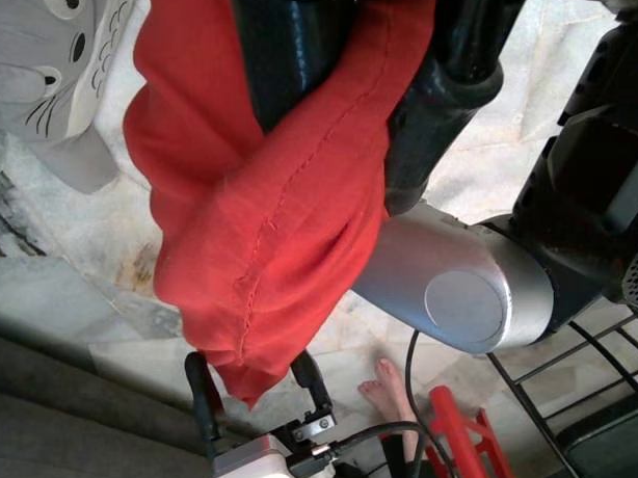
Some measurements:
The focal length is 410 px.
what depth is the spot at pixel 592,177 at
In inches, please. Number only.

9.1

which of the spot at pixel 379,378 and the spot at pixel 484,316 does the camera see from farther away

spot at pixel 379,378

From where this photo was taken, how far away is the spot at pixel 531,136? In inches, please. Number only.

37.9

